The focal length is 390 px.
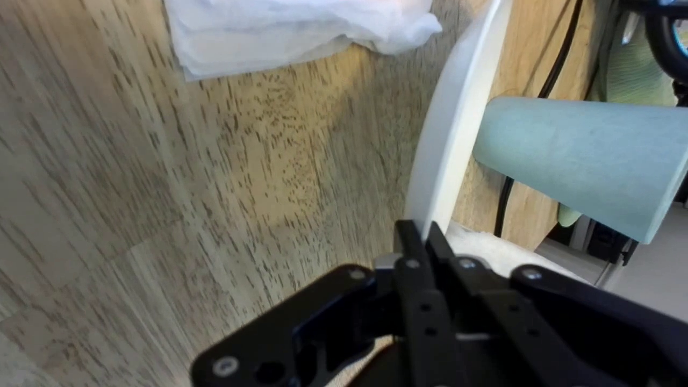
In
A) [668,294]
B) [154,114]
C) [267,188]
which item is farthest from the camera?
[668,294]

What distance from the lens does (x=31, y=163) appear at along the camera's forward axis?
11.3 cm

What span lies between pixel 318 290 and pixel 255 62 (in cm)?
8.9

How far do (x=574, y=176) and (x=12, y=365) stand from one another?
0.30 m

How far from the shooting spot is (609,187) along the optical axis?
9.55 inches

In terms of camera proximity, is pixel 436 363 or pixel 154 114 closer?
pixel 436 363

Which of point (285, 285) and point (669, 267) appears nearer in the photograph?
point (285, 285)

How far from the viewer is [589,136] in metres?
0.25

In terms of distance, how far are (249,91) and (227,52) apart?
0.02 m

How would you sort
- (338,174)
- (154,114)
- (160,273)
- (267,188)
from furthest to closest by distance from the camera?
(338,174), (267,188), (160,273), (154,114)

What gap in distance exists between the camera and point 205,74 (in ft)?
0.45

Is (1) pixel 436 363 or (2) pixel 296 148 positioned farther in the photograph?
(2) pixel 296 148

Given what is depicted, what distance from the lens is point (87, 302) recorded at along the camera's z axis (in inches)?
5.45

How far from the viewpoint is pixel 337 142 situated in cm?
20.1

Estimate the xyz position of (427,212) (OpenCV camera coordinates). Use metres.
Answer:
(0.032, 0.006, 0.156)

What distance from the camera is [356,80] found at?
0.20m

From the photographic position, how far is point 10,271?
4.67 inches

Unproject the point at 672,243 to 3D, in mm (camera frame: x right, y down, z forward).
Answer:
(1520, 221, 1840)

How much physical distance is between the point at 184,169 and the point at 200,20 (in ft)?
0.17

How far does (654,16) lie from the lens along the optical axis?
1.178 feet

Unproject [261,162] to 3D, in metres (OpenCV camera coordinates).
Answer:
(-0.037, -0.015, 0.172)

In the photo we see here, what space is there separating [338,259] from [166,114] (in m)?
0.14

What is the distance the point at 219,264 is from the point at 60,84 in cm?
9.2
